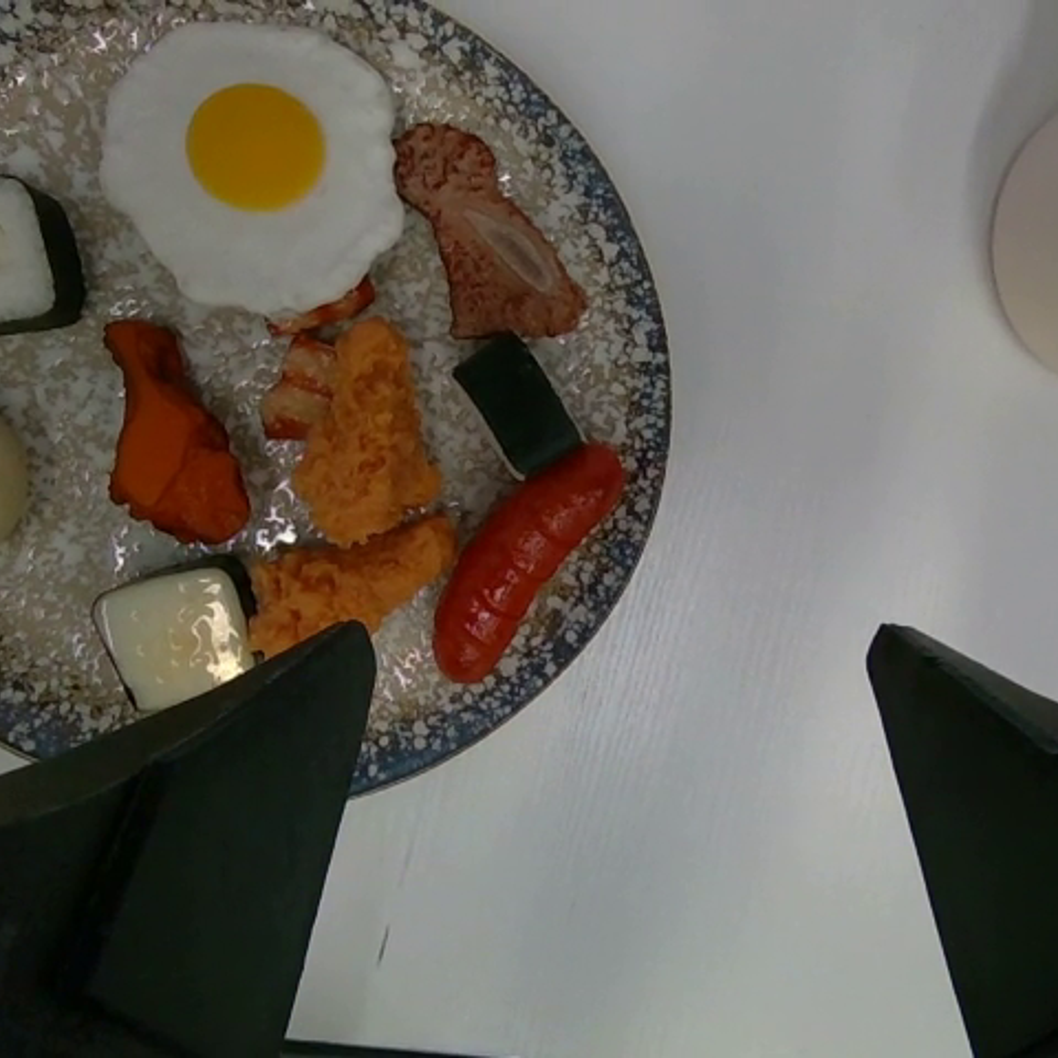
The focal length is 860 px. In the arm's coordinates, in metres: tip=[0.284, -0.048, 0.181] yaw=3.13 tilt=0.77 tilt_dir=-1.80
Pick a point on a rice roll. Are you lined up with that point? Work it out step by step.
Rice roll: pixel (5, 263)
Where the gripper would land, going straight down: (548, 547)
Error right in the image ≈ -0.156 m
Error up in the image ≈ 0.084 m
Image right, in the arm's axes = (cos(yaw), sin(yaw)) = (cos(3.13), sin(3.13)) = (-1.000, 0.012)
Image up, in the arm's axes = (-sin(yaw), cos(yaw)) = (-0.012, -1.000)
Move = error right × image right + error up × image up = -0.156 × (-1.000, 0.012) + 0.084 × (-0.012, -1.000) = (0.155, -0.086) m
New position = tip + move = (0.284, -0.048) + (0.155, -0.086) = (0.439, -0.134) m
Distance to move = √(0.155² + (-0.086)²) = 0.177 m
Lined up (within 0.02 m)? 0.177 ≥ 0.02, so no
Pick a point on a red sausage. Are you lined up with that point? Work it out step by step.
Red sausage: pixel (525, 541)
Where the gripper would land, going straight down: (548, 547)
Error right in the image ≈ -0.008 m
Error up in the image ≈ 0.002 m
Image right, in the arm's axes = (cos(yaw), sin(yaw)) = (cos(3.13), sin(3.13)) = (-1.000, 0.012)
Image up, in the arm's axes = (-sin(yaw), cos(yaw)) = (-0.012, -1.000)
Move = error right × image right + error up × image up = -0.008 × (-1.000, 0.012) + 0.002 × (-0.012, -1.000) = (0.008, -0.002) m
New position = tip + move = (0.284, -0.048) + (0.008, -0.002) = (0.292, -0.050) m
Distance to move = √(0.008² + (-0.002)²) = 0.008 m
Lined up (within 0.02 m)? 0.008 < 0.02, so yes
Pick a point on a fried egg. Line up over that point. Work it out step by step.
Fried egg: pixel (245, 144)
Where the gripper would land, going straight down: (548, 547)
Error right in the image ≈ -0.090 m
Error up in the image ≈ 0.122 m
Image right, in the arm's axes = (cos(yaw), sin(yaw)) = (cos(3.13), sin(3.13)) = (-1.000, 0.012)
Image up, in the arm's axes = (-sin(yaw), cos(yaw)) = (-0.012, -1.000)
Move = error right × image right + error up × image up = -0.090 × (-1.000, 0.012) + 0.122 × (-0.012, -1.000) = (0.089, -0.123) m
New position = tip + move = (0.284, -0.048) + (0.089, -0.123) = (0.373, -0.171) m
Distance to move = √(0.089² + (-0.123)²) = 0.152 m
Lined up before the move (within 0.02 m)? 0.152 ≥ 0.02, so no
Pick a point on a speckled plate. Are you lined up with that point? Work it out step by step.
Speckled plate: pixel (25, 71)
Where the gripper would land, going straight down: (548, 547)
Error right in the image ≈ -0.156 m
Error up in the image ≈ 0.144 m
Image right, in the arm's axes = (cos(yaw), sin(yaw)) = (cos(3.13), sin(3.13)) = (-1.000, 0.012)
Image up, in the arm's axes = (-sin(yaw), cos(yaw)) = (-0.012, -1.000)
Move = error right × image right + error up × image up = -0.156 × (-1.000, 0.012) + 0.144 × (-0.012, -1.000) = (0.154, -0.146) m
New position = tip + move = (0.284, -0.048) + (0.154, -0.146) = (0.438, -0.194) m
Distance to move = √(0.154² + (-0.146)²) = 0.212 m
Lined up (within 0.02 m)? 0.212 ≥ 0.02, so no
